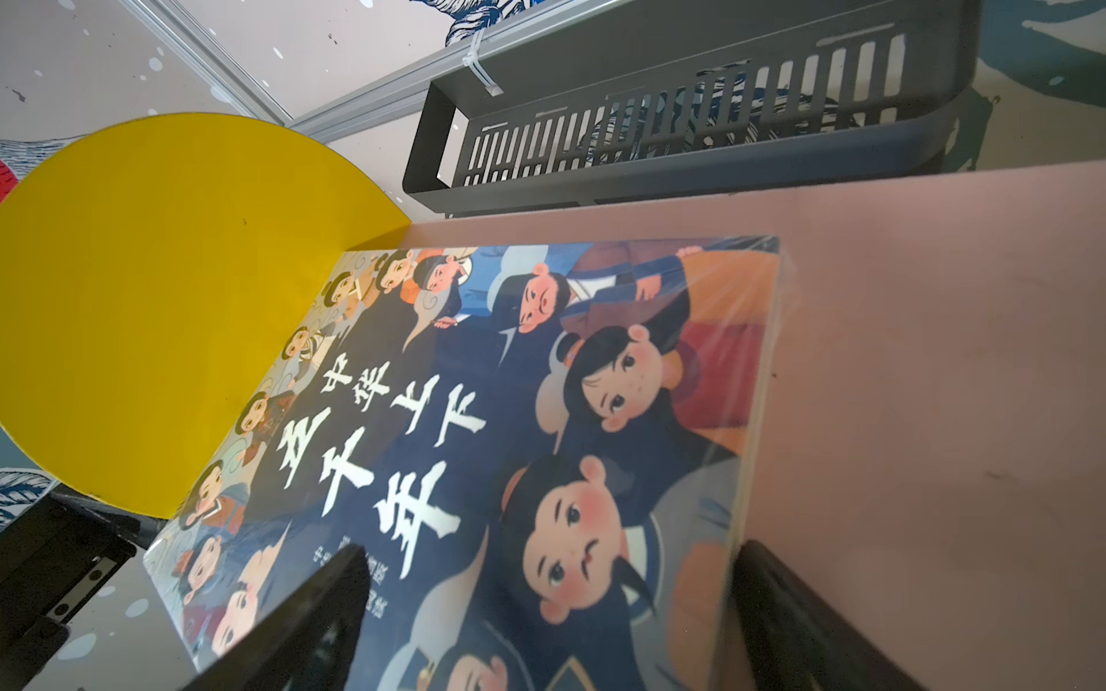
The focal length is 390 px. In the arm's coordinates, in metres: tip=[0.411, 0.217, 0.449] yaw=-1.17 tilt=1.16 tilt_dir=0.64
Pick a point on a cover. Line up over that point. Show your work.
Cover: pixel (501, 413)
Where the gripper would land: (546, 560)
Gap right in the image ≈ -0.014 m
Gap up in the image ≈ 0.037 m
Image right, in the arm's axes = (cos(yaw), sin(yaw)) = (cos(-1.17), sin(-1.17)) = (0.390, -0.921)
Image up, in the arm's axes = (-sin(yaw), cos(yaw)) = (0.921, 0.390)
Move = gap right × image right + gap up × image up = -0.014 × (0.390, -0.921) + 0.037 × (0.921, 0.390) = (0.029, 0.027) m
Goal = tip + move = (0.411, 0.217) + (0.029, 0.027) = (0.440, 0.244) m
Length of the move = √(0.029² + 0.027²) = 0.040 m
Lined up to begin with (within 0.02 m)? 0.040 ≥ 0.02, so no
